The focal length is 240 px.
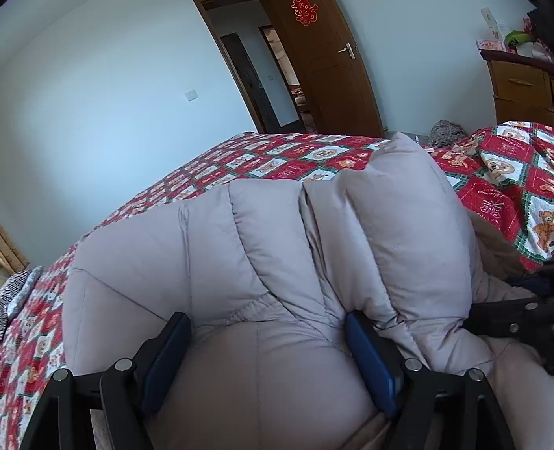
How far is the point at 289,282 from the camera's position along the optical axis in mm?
113

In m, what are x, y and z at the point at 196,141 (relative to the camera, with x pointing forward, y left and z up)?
(2.161, 0.763, 0.816)

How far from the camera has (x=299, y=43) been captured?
2.13m

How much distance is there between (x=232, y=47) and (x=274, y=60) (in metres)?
0.80

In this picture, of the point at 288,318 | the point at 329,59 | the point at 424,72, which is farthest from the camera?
the point at 329,59

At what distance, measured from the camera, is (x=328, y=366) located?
8.5 cm

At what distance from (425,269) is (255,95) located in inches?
172.17

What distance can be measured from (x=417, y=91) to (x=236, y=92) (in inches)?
66.43

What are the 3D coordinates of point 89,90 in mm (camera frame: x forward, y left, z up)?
(1487, 1685, 1319)

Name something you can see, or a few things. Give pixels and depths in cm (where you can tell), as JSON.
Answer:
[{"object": "wooden dresser", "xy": [524, 86]}, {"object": "pale grey-lilac padded jacket", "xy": [264, 236]}, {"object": "brown door", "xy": [323, 66], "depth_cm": 212.6}]

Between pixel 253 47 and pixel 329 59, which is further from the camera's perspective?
pixel 253 47

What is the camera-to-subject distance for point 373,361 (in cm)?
7.3

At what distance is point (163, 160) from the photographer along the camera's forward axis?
2067 millimetres

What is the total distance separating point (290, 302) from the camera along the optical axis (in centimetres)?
11.1

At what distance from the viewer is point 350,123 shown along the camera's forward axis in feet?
7.84

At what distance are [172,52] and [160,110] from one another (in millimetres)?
624

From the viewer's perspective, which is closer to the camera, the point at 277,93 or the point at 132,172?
the point at 132,172

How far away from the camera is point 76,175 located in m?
1.67
